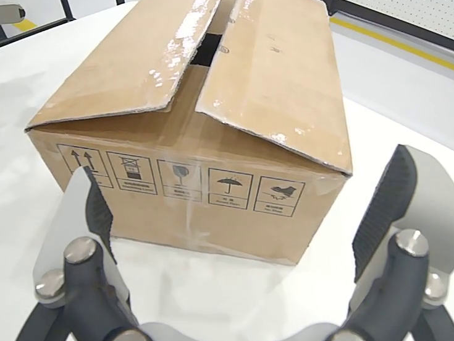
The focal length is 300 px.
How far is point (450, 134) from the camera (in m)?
1.505
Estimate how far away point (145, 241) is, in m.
0.328
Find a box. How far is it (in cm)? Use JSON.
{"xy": [214, 92], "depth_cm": 21.2}
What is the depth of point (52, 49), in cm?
56.4
